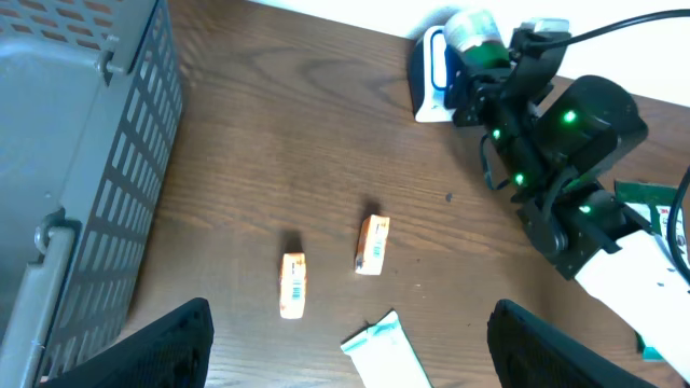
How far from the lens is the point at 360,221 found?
19.87 inches

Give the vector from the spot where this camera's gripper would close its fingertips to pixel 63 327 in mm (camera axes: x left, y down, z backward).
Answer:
(180, 51, -125)

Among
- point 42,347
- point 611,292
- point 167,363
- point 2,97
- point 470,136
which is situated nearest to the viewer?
point 167,363

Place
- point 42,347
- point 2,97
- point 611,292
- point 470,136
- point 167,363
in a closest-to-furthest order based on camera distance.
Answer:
1. point 167,363
2. point 42,347
3. point 611,292
4. point 2,97
5. point 470,136

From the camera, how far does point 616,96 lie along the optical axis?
28.4 centimetres

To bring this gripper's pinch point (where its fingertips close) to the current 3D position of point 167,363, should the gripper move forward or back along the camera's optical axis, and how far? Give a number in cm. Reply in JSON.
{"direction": "back", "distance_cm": 2.0}

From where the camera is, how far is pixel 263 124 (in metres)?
0.501

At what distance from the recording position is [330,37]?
21.98 inches

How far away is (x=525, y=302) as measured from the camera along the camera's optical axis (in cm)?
54.1

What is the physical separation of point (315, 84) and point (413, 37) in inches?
7.75

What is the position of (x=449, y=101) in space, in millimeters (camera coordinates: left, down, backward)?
(-125, -113, -429)

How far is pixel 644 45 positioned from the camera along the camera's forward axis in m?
0.563

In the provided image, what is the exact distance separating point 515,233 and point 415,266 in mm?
186

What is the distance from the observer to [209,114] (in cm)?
48.5

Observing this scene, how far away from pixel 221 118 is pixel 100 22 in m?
0.166

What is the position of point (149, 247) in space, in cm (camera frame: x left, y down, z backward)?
(24.5, 6.6, -43.1)

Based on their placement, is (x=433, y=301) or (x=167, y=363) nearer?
(x=167, y=363)

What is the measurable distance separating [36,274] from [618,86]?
438 millimetres

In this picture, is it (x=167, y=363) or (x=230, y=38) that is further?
(x=230, y=38)

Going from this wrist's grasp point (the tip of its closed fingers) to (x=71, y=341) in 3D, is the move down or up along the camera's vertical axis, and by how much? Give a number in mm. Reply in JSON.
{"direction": "down", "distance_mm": 68}

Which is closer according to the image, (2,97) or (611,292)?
(611,292)

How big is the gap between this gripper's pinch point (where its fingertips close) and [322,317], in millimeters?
392

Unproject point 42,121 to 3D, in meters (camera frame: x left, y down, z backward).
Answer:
(0.378, -0.091, -0.430)

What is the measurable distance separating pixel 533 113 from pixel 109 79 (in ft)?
1.272

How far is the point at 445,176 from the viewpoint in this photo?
554 mm

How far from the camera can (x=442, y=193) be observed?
21.52 inches

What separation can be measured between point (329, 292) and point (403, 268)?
11.3cm
